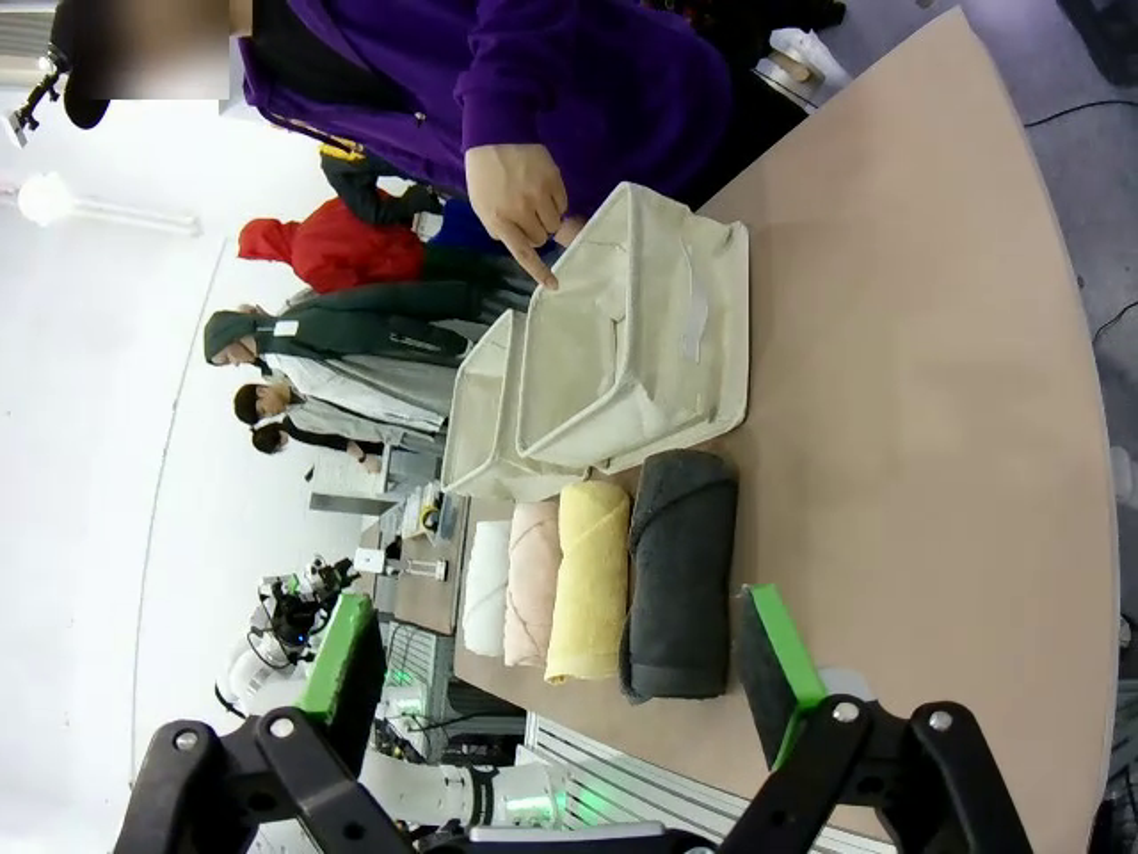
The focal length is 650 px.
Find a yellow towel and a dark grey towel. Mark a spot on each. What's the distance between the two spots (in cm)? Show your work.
Yellow towel: pixel (591, 605), depth ≈ 65.0 cm
Dark grey towel: pixel (678, 630), depth ≈ 49.3 cm
Offset across the image ≈ 6.7 cm
Depth offset = 65.0 − 49.3 = 15.7 cm
Total distance = √(offset across the image² + depth offset²) = √(6.7² + 15.7²) = 17.1 cm
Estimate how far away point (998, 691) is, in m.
0.289
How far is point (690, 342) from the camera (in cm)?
55.4
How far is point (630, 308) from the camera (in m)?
0.527
